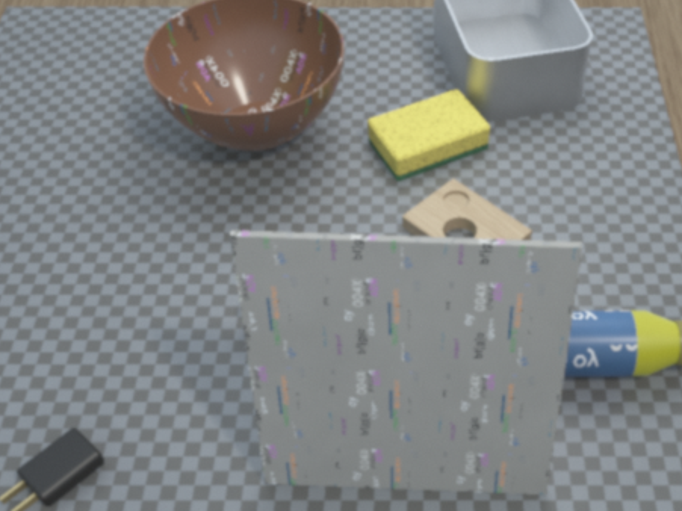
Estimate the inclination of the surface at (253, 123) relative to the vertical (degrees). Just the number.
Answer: 10
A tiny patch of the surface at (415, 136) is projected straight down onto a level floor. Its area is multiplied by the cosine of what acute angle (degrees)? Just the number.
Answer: 0
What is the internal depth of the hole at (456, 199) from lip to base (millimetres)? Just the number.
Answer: 4
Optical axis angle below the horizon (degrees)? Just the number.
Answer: 48
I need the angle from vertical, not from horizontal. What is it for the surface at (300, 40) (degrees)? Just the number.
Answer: 27
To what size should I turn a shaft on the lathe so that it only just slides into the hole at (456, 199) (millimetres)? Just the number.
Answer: 21
